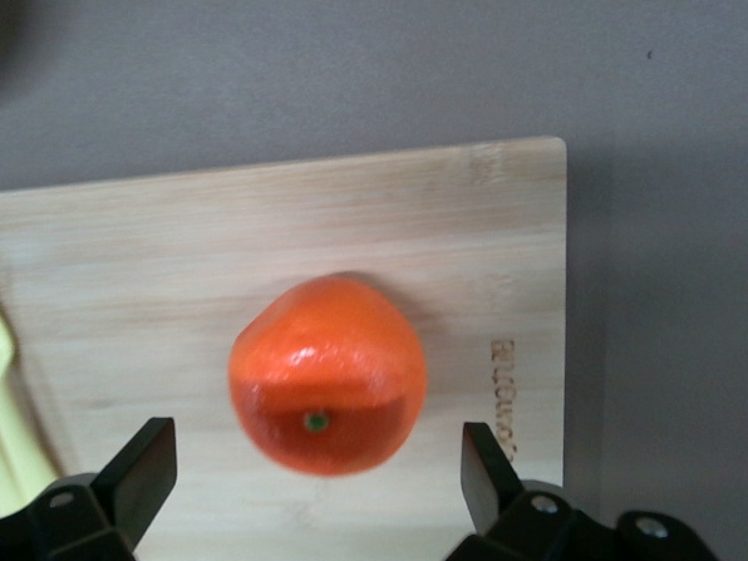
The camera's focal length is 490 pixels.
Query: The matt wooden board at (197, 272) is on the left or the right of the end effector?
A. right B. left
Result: B
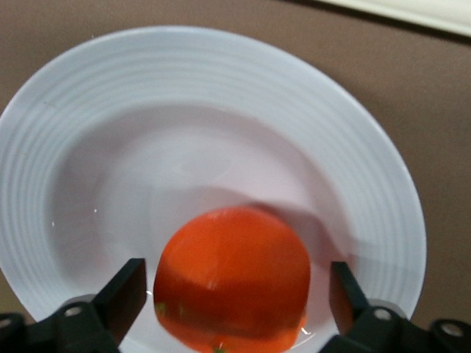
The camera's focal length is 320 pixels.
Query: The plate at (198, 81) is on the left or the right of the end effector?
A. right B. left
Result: B
